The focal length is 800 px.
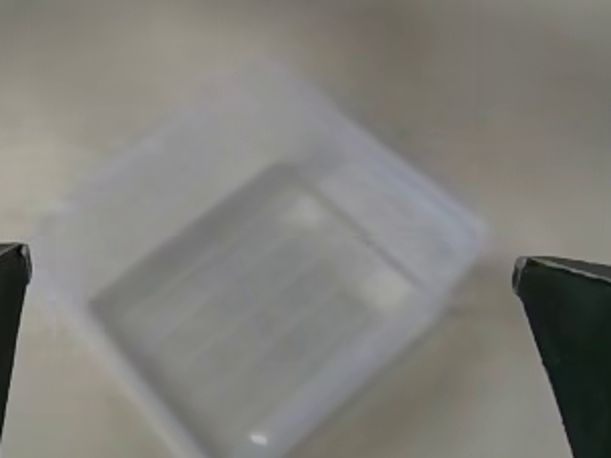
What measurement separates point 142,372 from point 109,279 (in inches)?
1.49

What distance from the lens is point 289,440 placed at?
0.24m

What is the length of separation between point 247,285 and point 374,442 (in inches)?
2.69

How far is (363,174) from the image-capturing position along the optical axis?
0.29 meters

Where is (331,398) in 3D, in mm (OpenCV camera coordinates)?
(7, 52, 251)

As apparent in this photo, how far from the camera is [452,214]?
0.898 feet

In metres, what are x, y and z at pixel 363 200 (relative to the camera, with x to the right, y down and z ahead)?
(0.020, -0.010, 0.289)

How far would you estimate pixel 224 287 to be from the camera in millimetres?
275

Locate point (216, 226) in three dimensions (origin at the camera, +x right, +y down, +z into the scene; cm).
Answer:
(-3.3, -0.1, 28.8)

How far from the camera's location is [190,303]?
27.2 cm

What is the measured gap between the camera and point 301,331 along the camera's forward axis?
0.871ft

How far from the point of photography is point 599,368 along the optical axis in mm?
91

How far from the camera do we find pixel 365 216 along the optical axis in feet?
0.94

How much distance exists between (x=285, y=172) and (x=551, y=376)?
20.3 centimetres

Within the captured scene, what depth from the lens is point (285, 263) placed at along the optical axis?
28.0 cm
